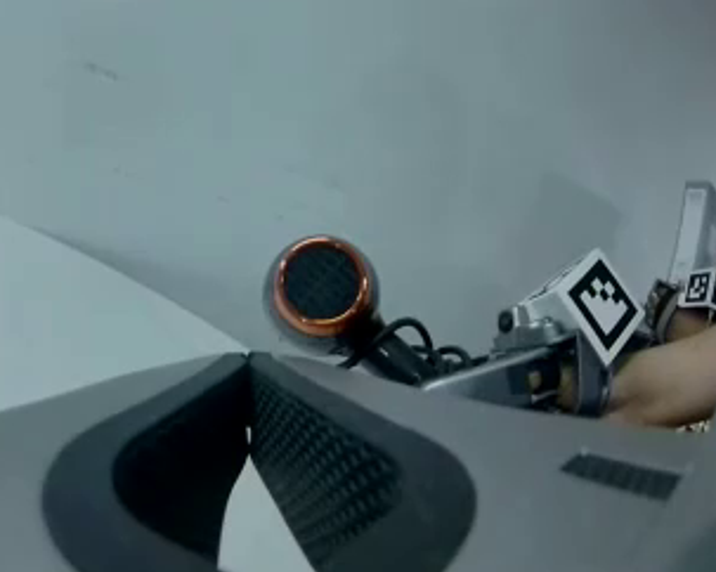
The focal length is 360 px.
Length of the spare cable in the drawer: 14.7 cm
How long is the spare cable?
The spare cable is 14.7 cm long.
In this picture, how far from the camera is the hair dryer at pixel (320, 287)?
Estimated at 8.8 in.
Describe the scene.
A gripper with dark, textured fingers fills the lower part of the view, in front of a plain pale surface. Beyond it is a dark rounded device with a shiny copper-coloured ring and a black cord. On the right, a person's arm is visible near metallic equipment carrying black-and-white square markers.
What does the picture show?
A gripper's view of what looks like a hair dryer on a pale surface, with a person's arm and marker-tagged equipment to the right.
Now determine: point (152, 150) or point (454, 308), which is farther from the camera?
Point (454, 308) is further away.
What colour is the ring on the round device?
Copper orange
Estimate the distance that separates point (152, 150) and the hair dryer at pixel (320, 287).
Approximately 17.5 in.
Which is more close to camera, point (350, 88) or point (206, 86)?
It's point (206, 86).
